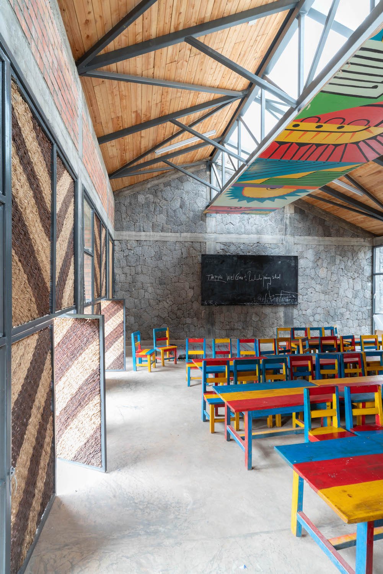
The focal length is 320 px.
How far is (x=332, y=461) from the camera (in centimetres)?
192

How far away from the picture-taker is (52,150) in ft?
8.24

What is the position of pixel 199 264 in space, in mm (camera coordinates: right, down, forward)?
(225, -628, 9031)

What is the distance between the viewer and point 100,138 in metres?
5.34

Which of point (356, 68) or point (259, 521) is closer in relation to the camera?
point (259, 521)

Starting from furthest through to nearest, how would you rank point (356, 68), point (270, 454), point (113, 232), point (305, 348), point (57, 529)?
point (113, 232), point (305, 348), point (270, 454), point (356, 68), point (57, 529)

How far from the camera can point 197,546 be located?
6.81 ft

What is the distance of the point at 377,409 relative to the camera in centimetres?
263

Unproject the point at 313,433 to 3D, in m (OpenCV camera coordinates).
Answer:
(1.02, 1.23, 2.69)

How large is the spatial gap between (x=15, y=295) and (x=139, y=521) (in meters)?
1.81

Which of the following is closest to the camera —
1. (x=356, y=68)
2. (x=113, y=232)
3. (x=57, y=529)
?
(x=57, y=529)

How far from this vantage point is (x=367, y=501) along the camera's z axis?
1549 mm

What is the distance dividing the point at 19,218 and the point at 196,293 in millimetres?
7323

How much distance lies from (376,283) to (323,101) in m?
8.05

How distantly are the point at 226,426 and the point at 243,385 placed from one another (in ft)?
1.61

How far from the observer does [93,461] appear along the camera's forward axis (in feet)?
9.87

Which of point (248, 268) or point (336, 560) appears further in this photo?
point (248, 268)

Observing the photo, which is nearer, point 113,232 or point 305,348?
point 305,348

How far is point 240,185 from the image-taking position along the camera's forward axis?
19.5 feet

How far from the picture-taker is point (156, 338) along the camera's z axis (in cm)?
869

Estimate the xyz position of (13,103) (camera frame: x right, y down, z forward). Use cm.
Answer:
(-95, -98, 173)

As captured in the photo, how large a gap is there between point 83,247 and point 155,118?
3.08 metres

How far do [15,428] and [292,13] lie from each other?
5.20 meters
